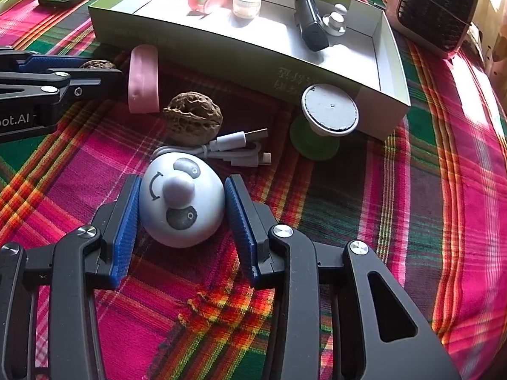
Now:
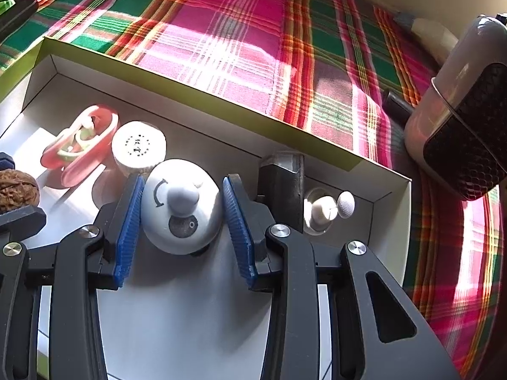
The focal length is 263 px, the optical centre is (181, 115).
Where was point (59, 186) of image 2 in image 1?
[197, 16]
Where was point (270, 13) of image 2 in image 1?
out of view
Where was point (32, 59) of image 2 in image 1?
out of view
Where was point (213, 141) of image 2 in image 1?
[275, 3]
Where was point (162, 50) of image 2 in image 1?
out of view
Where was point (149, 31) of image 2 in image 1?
out of view
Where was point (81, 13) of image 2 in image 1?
out of view
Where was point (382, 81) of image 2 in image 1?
[370, 2]
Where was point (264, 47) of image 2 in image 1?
out of view
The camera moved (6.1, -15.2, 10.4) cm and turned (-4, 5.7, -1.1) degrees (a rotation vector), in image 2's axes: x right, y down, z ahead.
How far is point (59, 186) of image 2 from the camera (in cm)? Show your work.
Match in image 1: (197, 16)
Lens distortion: too large to triangulate
Estimated depth: about 13.0 cm
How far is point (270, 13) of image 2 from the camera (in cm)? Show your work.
Match in image 1: out of view, so can't triangulate
Estimated depth: about 24.6 cm
